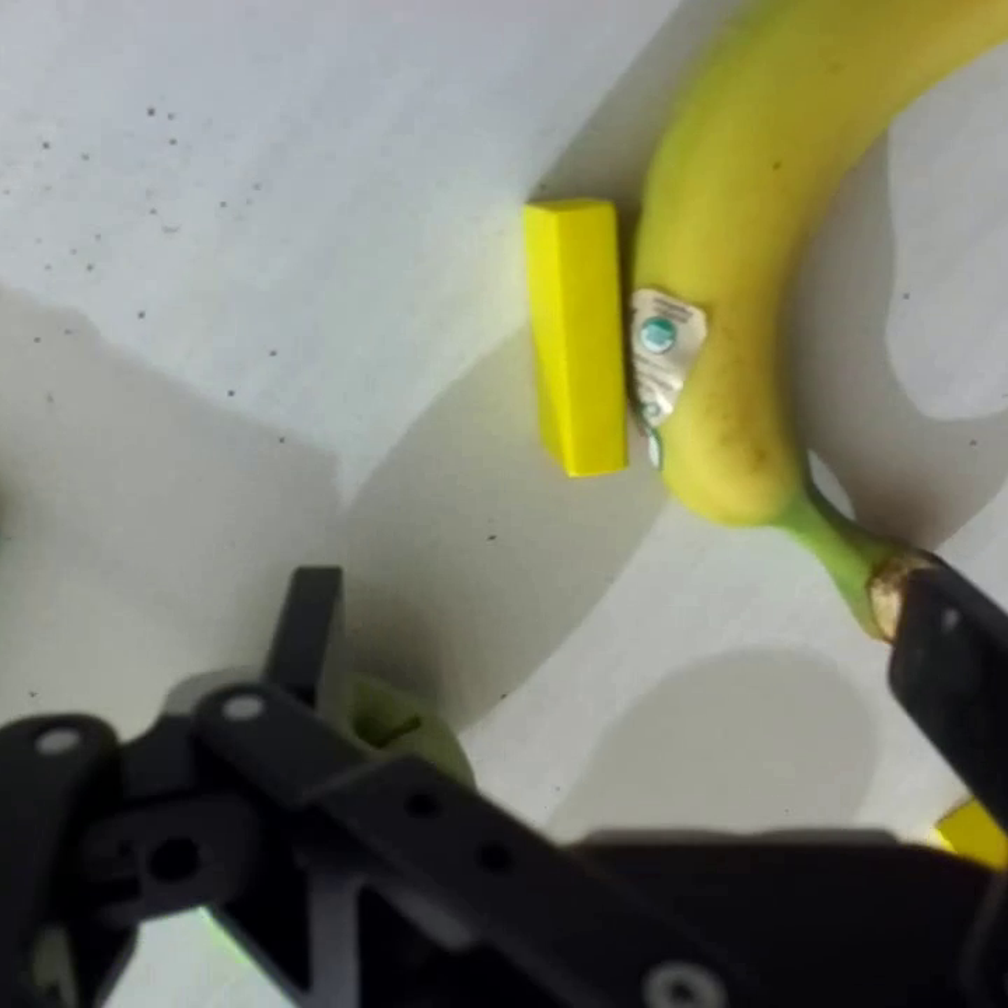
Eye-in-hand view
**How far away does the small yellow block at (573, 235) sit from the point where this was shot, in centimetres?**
Close to 22.0 centimetres.

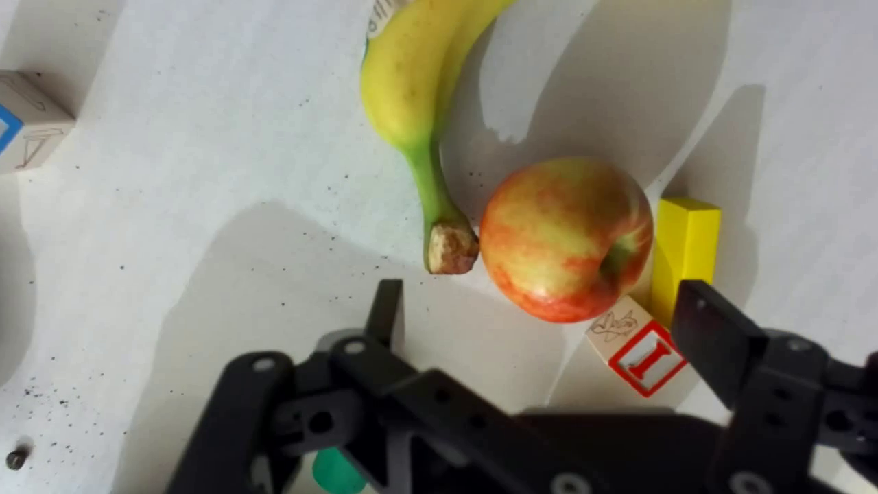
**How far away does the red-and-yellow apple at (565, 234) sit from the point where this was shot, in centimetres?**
Close to 17.6 centimetres.

